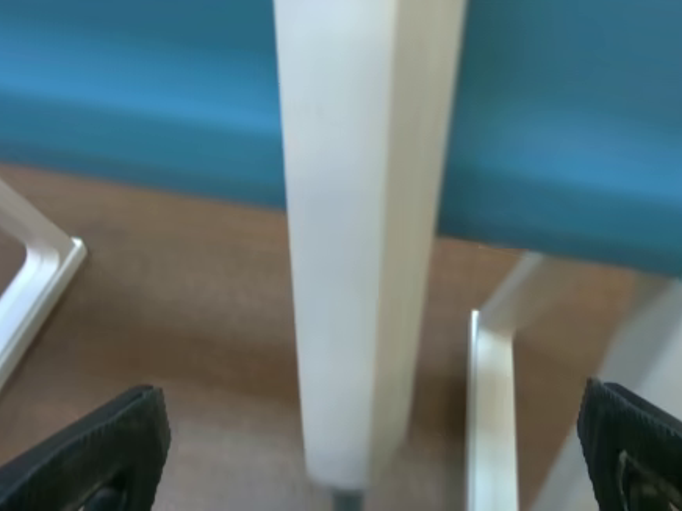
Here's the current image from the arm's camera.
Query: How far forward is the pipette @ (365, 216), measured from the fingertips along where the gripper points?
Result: 5 millimetres
